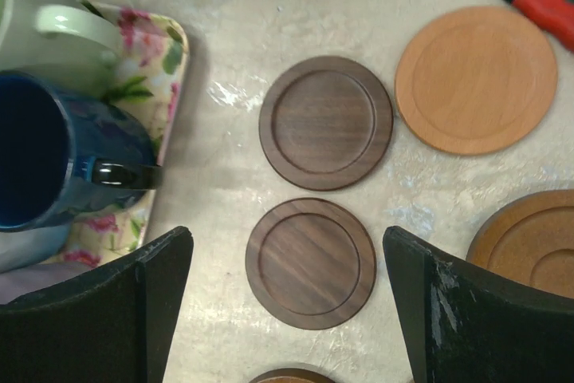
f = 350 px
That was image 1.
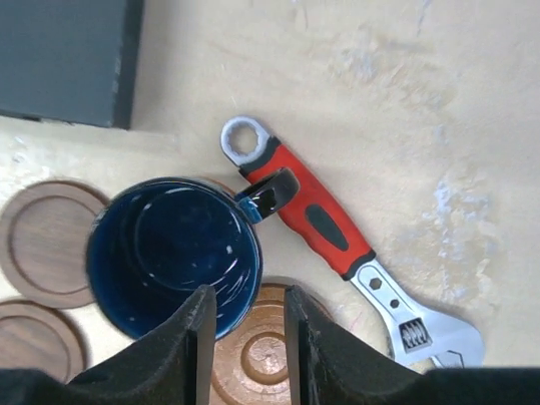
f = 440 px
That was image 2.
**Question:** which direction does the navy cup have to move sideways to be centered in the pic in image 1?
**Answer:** right

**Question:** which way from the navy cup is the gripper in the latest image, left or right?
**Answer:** right

